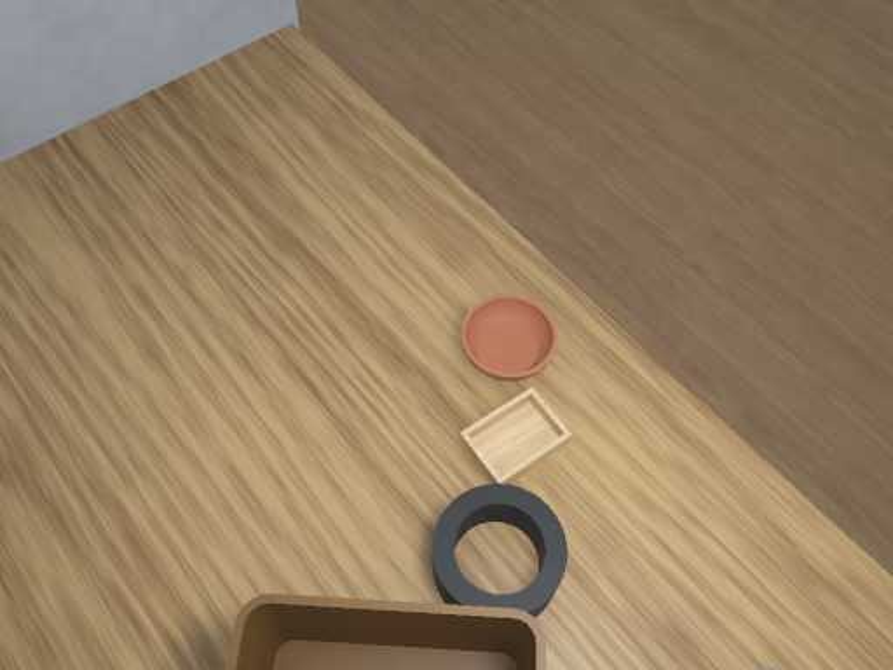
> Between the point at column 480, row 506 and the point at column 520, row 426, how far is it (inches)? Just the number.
4.4
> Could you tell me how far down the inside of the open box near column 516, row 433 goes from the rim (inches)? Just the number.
0.7
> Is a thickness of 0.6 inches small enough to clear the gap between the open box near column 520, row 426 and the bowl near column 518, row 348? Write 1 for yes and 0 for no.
0
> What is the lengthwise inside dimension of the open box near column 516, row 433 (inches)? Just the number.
3.0
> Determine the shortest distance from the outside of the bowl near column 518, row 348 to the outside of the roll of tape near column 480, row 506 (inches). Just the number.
4.5
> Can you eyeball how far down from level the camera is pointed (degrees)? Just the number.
59
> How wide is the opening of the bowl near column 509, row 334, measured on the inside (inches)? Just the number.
3.4
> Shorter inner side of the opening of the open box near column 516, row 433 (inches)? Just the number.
2.0
